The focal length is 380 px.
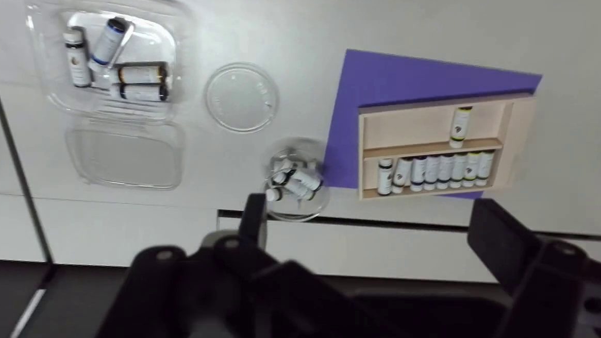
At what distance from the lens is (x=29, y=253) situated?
0.76 m

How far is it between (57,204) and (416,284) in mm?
776

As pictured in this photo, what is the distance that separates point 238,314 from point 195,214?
645 mm

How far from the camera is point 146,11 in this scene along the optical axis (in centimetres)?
52.4

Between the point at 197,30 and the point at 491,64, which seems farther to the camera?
the point at 491,64

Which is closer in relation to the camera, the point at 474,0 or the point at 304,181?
the point at 474,0

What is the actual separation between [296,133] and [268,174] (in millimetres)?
99

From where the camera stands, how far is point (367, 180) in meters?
0.70

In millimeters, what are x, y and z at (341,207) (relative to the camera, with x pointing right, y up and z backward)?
(81, -76, -748)

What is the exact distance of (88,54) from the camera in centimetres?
54.4

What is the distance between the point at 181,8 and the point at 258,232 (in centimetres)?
49.1

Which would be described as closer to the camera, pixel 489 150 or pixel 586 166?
pixel 489 150

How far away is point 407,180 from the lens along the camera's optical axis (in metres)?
0.70

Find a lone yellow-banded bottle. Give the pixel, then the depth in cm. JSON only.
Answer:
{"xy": [460, 126], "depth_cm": 62.9}

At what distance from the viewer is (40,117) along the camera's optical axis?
0.60 meters

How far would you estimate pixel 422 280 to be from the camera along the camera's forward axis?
35.24 inches

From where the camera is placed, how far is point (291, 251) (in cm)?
81.1

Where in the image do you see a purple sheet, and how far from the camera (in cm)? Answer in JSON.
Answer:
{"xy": [380, 76], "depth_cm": 60.0}

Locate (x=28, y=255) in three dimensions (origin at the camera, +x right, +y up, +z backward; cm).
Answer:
(-55.0, -17.6, -76.5)
